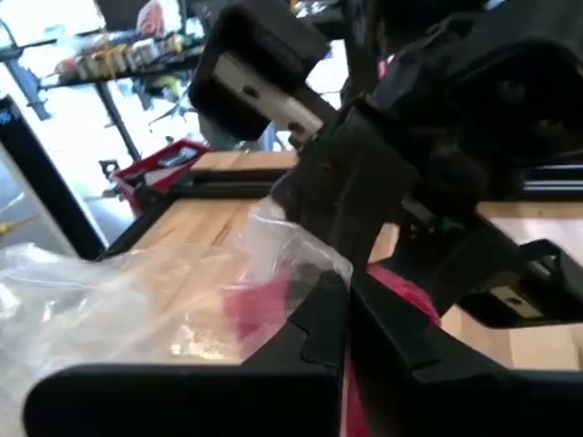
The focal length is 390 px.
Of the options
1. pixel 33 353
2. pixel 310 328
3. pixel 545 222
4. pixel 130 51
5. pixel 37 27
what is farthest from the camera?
pixel 37 27

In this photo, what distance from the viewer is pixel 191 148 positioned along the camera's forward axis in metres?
2.688

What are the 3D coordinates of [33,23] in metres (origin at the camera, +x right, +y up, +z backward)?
(-2.387, 1.804, -3.666)

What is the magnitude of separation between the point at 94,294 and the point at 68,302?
0.020 m

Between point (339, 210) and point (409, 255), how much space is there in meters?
0.043

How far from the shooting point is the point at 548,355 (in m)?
0.343

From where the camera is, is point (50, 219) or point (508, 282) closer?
point (508, 282)

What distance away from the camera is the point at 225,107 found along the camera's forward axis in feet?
0.541

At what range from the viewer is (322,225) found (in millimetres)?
148

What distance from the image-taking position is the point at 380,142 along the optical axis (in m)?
0.134

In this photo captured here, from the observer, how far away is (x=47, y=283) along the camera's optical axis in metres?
0.324

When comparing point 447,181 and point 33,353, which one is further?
point 33,353

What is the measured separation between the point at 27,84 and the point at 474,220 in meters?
4.964

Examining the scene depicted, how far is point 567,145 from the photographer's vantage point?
130mm

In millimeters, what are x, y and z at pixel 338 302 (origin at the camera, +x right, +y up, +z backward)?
(10, -18, -82)

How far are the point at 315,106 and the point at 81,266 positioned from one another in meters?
0.270

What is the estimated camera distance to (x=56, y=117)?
400.9 cm
